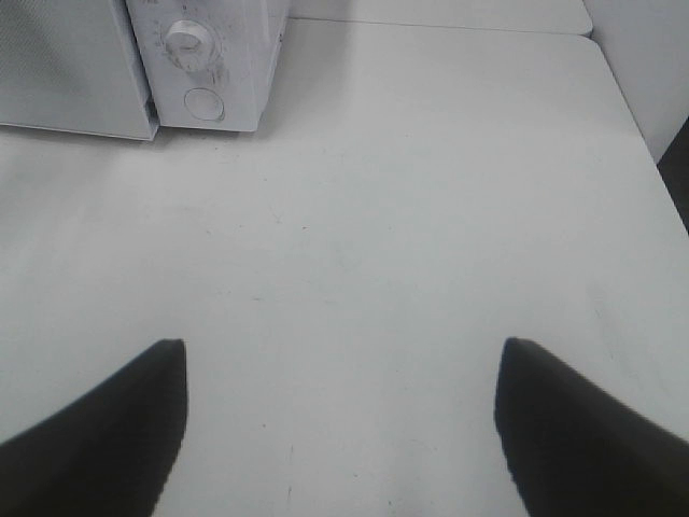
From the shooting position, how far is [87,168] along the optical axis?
501mm

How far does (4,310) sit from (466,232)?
37.0cm

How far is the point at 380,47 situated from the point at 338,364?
41.7cm

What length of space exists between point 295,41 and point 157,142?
0.741 ft

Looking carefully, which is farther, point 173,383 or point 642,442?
point 173,383

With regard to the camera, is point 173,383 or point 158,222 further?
point 158,222

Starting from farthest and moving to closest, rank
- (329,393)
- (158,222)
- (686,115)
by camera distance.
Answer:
(686,115)
(158,222)
(329,393)

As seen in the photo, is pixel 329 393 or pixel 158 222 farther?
pixel 158 222

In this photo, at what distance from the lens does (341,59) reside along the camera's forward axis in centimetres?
63.1

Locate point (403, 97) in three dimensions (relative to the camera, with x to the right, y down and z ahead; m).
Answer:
(0.065, -0.154, 0.590)

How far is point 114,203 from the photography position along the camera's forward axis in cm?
47.5

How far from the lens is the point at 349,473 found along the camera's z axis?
1.115ft

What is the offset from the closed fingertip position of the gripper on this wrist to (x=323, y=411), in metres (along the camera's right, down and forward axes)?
(-0.014, 0.086, 0.244)

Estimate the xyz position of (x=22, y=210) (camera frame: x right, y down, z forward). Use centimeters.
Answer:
(-27.6, -2.3, 46.5)

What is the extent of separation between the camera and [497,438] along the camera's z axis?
1.175ft

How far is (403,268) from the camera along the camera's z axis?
44.2 centimetres

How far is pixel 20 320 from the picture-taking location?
0.40 meters

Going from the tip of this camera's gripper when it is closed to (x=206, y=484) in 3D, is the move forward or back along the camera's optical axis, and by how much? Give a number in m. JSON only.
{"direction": "forward", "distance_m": 0.213}

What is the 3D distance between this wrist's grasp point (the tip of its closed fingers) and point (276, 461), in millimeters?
252

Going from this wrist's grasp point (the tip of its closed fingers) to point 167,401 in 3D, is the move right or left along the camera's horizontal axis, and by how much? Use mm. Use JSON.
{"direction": "left", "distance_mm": 34}

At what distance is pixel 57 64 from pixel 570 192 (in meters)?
0.47

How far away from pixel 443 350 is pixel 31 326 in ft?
0.99

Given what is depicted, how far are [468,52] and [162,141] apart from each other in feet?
1.23

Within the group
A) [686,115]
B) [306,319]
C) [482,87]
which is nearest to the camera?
[306,319]

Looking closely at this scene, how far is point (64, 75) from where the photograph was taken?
480mm

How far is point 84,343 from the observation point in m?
0.39

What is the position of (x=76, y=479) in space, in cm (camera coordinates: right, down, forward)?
(-3.5, 3.2, 7.1)
